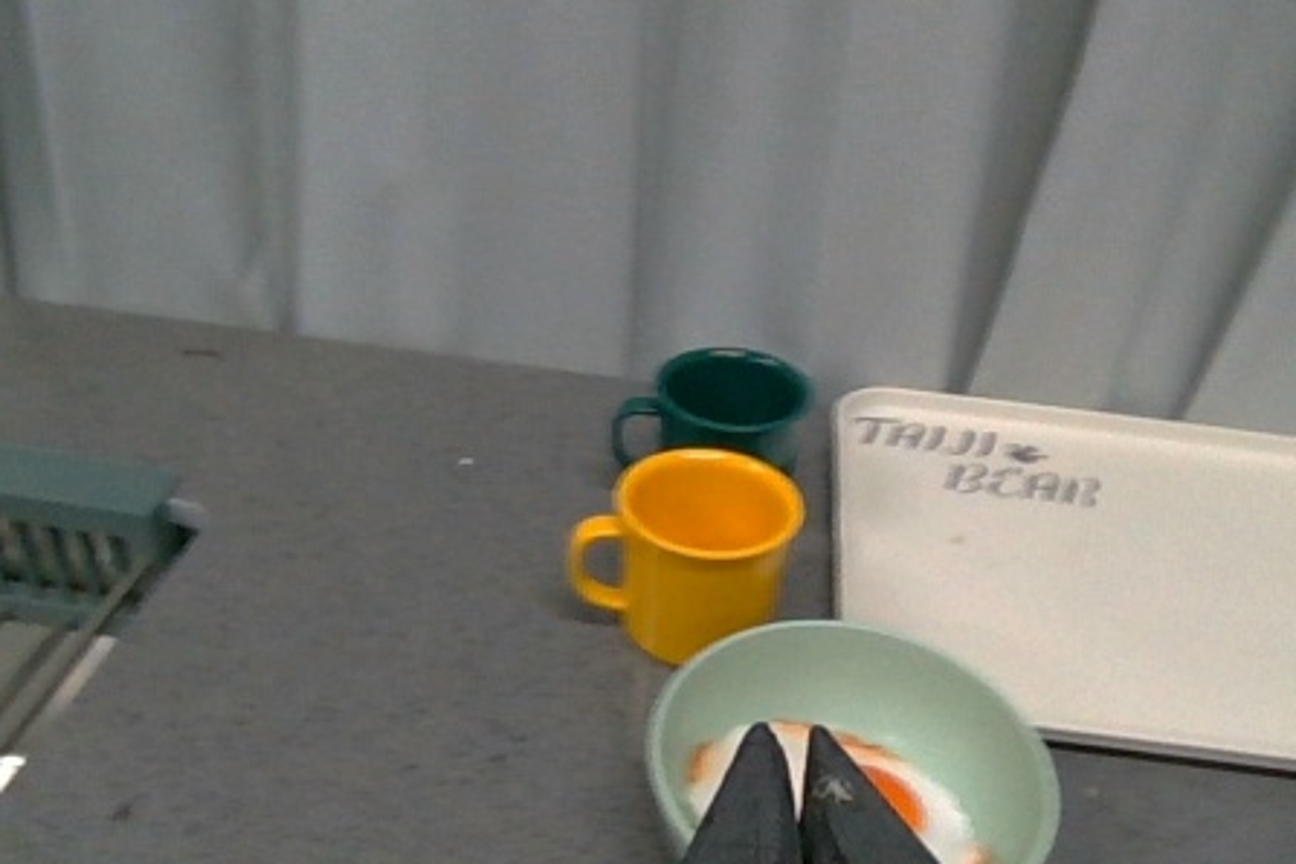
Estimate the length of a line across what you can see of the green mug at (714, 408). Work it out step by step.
Real span ≈ 8.8 cm
Endpoints: (625, 405), (804, 411)
Apparent span = √((804 − 625)² + (411 − 405)²) = 179 px
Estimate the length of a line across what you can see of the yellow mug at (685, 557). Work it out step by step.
Real span ≈ 9.1 cm
Endpoints: (626, 627), (766, 464)
Apparent span = √((766 − 626)² + (627 − 464)²) = 215 px
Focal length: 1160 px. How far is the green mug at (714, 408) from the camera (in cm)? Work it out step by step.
Distance from the camera = focal length × real span ÷ apparent span = 1160 × 8.8 ÷ 179 = 57.0 cm
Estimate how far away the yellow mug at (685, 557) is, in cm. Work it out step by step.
Distance from the camera = focal length × real span ÷ apparent span = 1160 × 9.1 ÷ 215 = 49.1 cm
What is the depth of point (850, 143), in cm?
58.8
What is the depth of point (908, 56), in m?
0.558
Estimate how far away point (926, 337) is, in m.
0.644
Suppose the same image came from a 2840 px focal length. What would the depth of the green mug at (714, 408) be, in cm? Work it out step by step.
Distance from the camera = focal length × real span ÷ apparent span = 2840 × 8.8 ÷ 179 = 139.6 cm
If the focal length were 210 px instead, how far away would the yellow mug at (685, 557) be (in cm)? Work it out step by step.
Distance from the camera = focal length × real span ÷ apparent span = 210 × 9.1 ÷ 215 = 8.9 cm
